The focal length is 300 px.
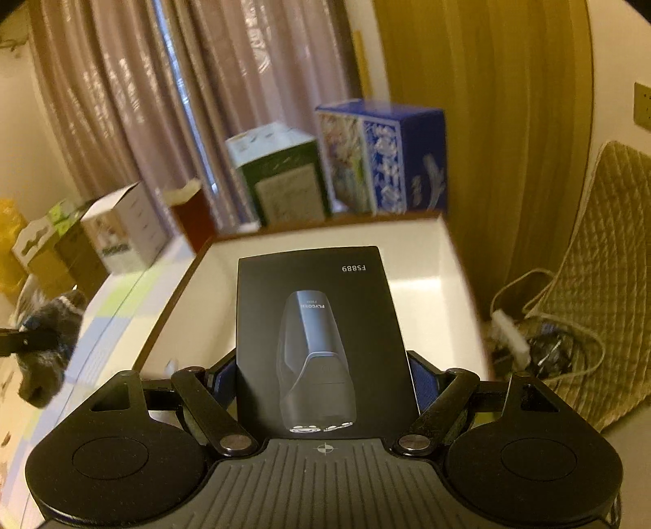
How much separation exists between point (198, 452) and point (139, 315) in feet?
1.938

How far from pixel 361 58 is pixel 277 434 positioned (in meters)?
0.936

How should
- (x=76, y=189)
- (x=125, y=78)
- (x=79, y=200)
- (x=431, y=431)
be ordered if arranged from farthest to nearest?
(x=76, y=189) > (x=79, y=200) > (x=125, y=78) > (x=431, y=431)

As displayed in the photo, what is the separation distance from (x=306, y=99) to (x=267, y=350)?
4.558 feet

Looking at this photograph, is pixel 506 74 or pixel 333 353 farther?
pixel 506 74

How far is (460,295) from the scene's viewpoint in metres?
0.295

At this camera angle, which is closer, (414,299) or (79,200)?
(414,299)

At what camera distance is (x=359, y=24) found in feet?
1.929

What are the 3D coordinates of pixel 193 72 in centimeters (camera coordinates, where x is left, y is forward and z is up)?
(60.3, 106.6, 96.7)

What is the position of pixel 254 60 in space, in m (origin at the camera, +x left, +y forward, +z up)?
(0.306, 1.053, 0.975)

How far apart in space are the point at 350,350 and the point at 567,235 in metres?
0.859

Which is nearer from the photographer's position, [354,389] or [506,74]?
[354,389]

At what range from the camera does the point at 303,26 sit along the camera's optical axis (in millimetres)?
973

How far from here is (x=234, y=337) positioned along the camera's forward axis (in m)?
0.436

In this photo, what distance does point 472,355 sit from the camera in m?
0.244

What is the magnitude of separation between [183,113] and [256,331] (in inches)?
59.26

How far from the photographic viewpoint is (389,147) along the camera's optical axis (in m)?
0.406

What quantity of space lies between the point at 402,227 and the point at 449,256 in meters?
0.079

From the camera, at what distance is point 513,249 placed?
68.3 centimetres

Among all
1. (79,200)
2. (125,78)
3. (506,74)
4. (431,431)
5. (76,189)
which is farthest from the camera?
(76,189)

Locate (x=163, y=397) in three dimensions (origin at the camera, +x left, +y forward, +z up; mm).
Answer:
(49, 79, -35)

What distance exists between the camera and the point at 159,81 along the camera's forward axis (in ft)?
3.545

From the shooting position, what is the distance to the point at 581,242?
1.679ft
